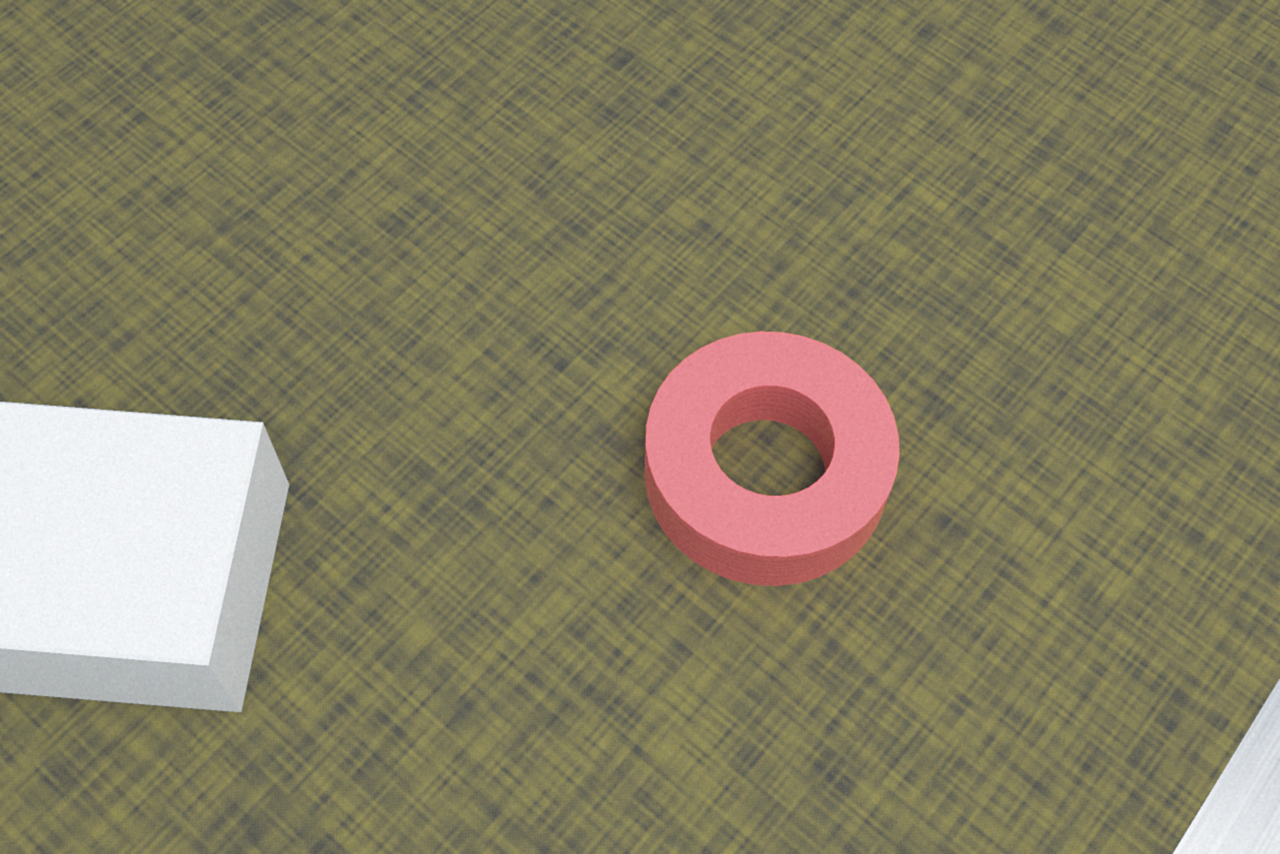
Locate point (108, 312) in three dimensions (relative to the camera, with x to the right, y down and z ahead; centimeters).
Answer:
(-14.9, -3.2, 42.5)

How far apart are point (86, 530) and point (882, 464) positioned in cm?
19.4

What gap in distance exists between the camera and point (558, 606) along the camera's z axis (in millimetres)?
385

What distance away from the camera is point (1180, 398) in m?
0.42

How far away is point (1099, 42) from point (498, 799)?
299 mm

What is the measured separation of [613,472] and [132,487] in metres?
0.12

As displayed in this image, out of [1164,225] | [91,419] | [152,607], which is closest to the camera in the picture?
[152,607]

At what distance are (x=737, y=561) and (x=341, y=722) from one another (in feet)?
0.34

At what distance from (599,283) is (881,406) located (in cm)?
9.1

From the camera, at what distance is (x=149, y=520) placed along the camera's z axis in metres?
0.36

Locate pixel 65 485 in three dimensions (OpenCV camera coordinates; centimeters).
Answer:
(-13.6, 1.4, 35.9)

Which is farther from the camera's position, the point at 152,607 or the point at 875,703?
the point at 875,703

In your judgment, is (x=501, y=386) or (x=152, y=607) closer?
(x=152, y=607)

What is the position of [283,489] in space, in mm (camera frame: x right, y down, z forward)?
(-93, 16, 394)

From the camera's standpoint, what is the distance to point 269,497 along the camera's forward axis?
38.1cm

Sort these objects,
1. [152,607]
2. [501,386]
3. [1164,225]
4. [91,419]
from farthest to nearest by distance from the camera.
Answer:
[1164,225], [501,386], [91,419], [152,607]

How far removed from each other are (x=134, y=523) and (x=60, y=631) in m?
0.03

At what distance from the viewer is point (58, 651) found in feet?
1.12

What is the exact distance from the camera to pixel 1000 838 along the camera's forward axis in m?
0.36

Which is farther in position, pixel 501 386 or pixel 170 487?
pixel 501 386

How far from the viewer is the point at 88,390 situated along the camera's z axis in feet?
1.35

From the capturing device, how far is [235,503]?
1.175 feet

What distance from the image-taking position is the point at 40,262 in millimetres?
432
